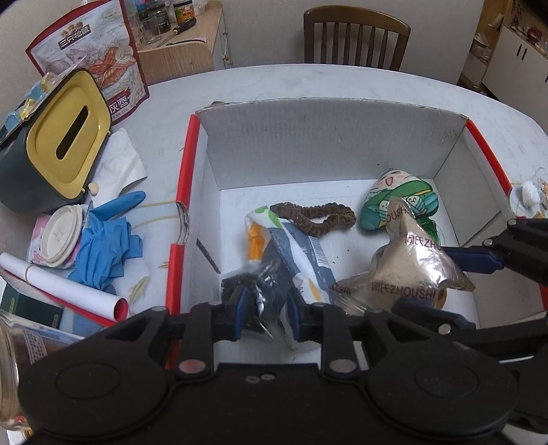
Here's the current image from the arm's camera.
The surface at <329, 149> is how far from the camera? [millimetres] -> approximately 237mm
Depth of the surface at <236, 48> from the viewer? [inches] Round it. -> approximately 34in
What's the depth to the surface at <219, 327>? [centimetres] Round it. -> approximately 10cm
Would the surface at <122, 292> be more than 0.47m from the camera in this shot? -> no
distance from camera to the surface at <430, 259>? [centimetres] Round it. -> approximately 14cm
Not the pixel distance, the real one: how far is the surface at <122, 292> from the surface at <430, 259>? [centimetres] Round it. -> approximately 27cm
